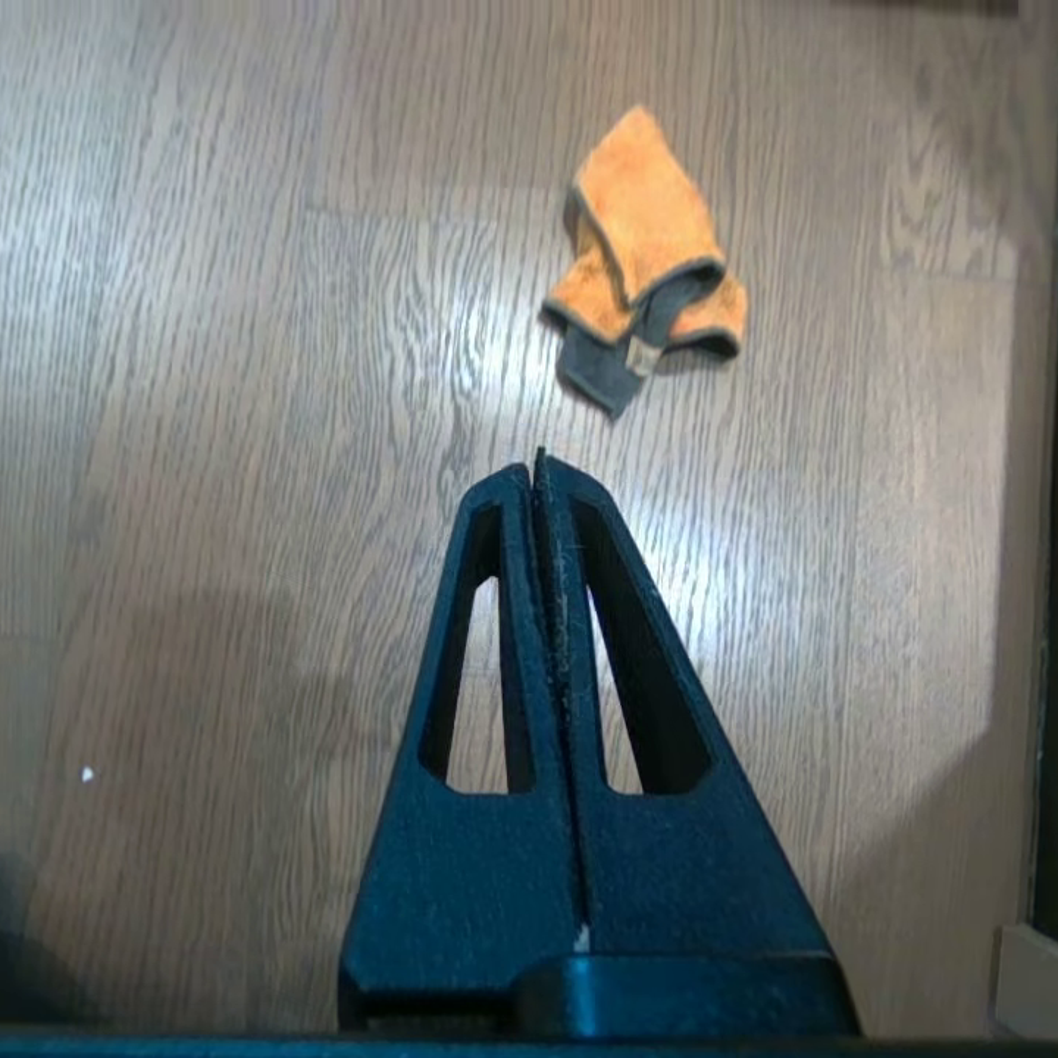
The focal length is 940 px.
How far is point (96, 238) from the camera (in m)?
0.619
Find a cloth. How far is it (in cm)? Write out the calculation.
Pixel: (647, 299)
Opposite edges: (544, 304), (709, 218)
Apparent span = √((709 − 544)² + (304 − 218)²) = 186 px
Physical span ≈ 11.4 cm
Distance = focal length × physical span / apparent span = 940 × 11.4 / 186 = 57.6 cm
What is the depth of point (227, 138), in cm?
62.7
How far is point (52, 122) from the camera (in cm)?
62.6
